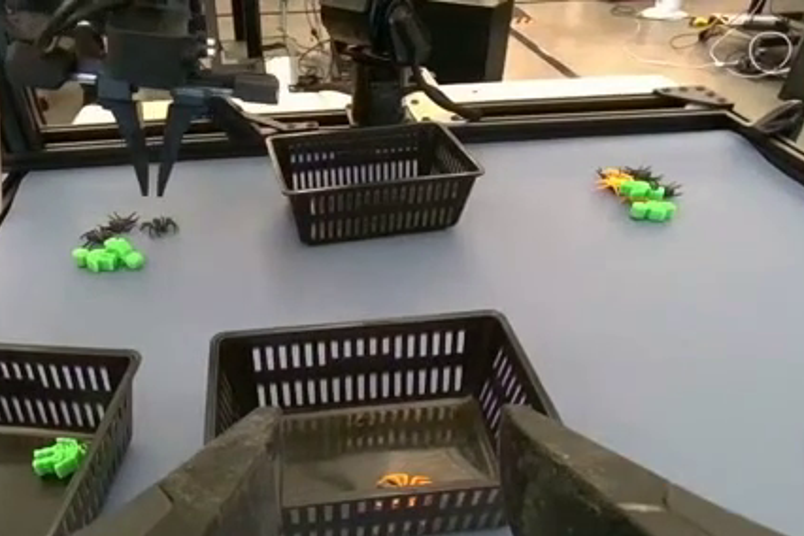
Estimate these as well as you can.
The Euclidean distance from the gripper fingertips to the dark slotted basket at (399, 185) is 37.1 centimetres.
